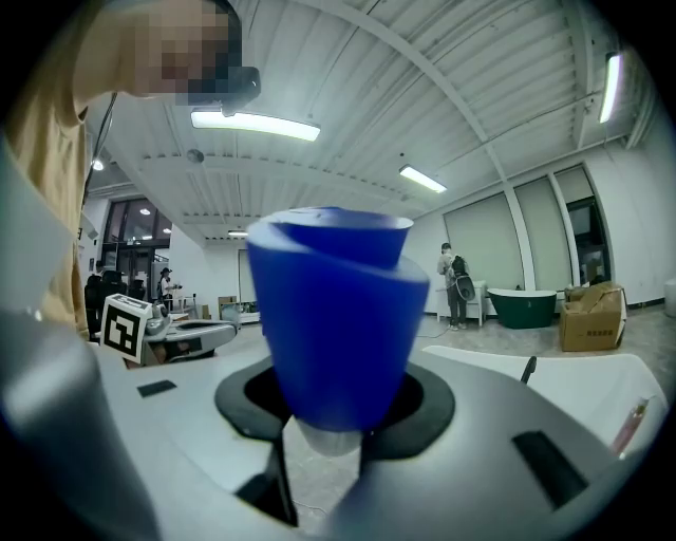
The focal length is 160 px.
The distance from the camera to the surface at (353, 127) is 58 inches.
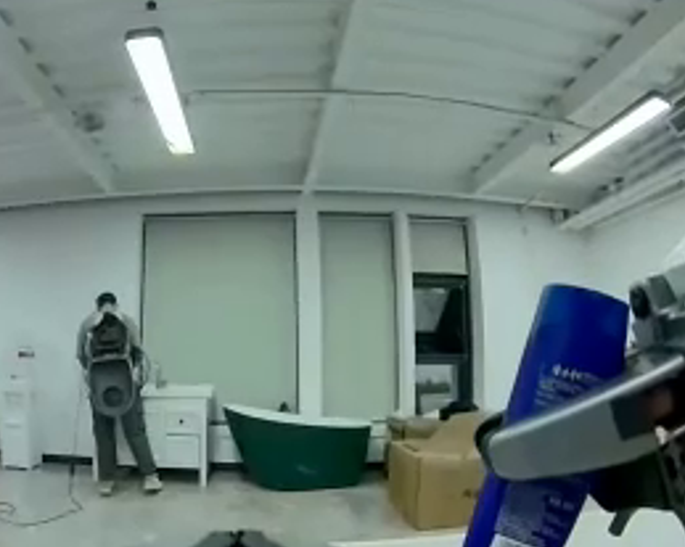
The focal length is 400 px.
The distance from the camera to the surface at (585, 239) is 184 inches.
